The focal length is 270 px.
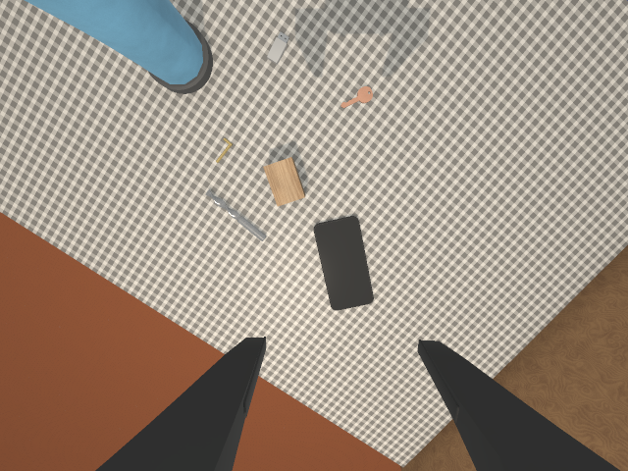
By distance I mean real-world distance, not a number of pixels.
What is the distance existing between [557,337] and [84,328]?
1.97 meters

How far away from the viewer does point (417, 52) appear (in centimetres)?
38.1

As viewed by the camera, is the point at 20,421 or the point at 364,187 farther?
the point at 20,421

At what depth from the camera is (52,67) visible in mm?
381

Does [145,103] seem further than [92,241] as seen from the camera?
No

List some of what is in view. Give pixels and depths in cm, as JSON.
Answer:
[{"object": "plug", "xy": [278, 48], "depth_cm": 37.2}, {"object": "block", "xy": [285, 182], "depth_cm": 36.6}, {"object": "phone", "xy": [343, 263], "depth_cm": 43.3}, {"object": "hex key", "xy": [225, 151], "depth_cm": 40.2}]

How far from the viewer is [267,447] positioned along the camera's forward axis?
1628mm

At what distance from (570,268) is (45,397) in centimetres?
243.2

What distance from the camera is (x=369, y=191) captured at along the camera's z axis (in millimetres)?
419

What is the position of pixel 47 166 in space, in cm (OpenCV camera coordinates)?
(-40.6, -10.5, 40.8)

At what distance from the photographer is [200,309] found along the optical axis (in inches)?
17.98

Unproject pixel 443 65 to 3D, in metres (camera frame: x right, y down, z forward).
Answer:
(0.185, -0.244, 0.384)

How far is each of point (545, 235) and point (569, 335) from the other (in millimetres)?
165

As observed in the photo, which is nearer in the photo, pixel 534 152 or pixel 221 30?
pixel 221 30

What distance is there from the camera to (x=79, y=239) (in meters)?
0.43

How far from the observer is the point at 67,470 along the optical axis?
1.65 meters

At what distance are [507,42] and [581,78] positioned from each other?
0.404ft

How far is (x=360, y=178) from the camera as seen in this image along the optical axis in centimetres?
41.5
